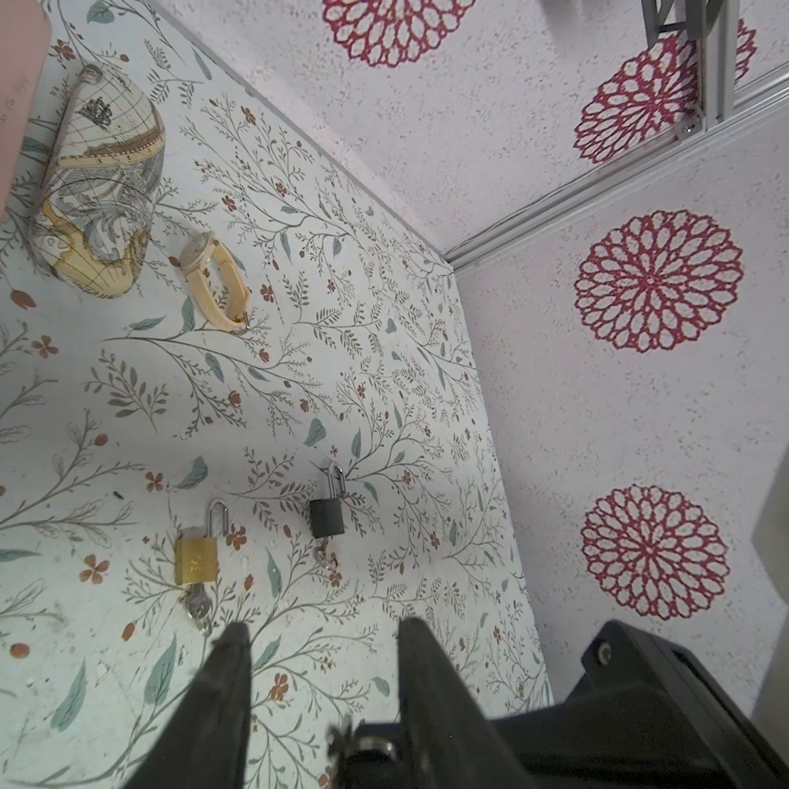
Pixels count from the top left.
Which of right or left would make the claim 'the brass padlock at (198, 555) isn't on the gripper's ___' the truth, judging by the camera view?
Right.
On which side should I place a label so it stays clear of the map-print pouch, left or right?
Right.
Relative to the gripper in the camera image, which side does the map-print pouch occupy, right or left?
Left.
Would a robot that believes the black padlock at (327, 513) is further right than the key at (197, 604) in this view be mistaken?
No.
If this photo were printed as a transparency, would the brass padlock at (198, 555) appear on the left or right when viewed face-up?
Left.
